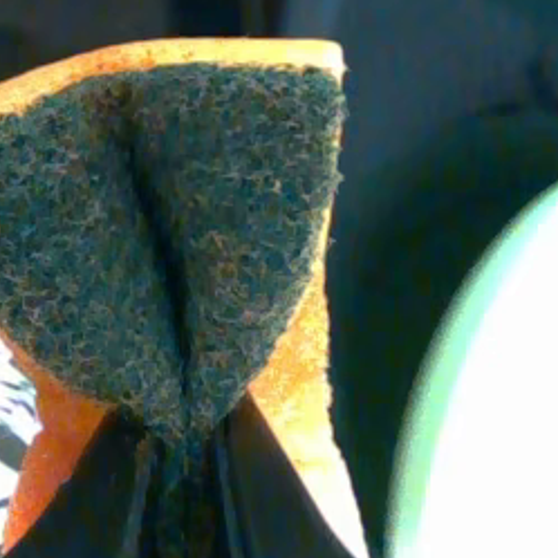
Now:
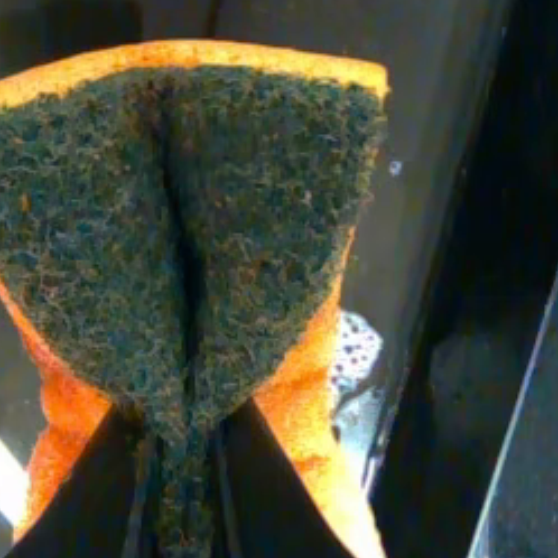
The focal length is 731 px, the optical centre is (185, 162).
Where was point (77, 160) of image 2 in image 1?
moved
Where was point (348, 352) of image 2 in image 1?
hidden
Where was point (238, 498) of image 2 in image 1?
on the gripper
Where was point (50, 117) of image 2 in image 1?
moved
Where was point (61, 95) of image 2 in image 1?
moved
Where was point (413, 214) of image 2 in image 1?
hidden
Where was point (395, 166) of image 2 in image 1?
hidden
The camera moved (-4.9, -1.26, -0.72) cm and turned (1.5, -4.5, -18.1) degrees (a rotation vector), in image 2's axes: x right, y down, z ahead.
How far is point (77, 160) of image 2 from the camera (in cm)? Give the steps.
In image 1: it moved, so can't triangulate
Depth ≈ 7.8 cm
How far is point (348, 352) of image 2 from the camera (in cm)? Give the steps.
In image 1: hidden, so can't triangulate
Depth ≈ 17.3 cm
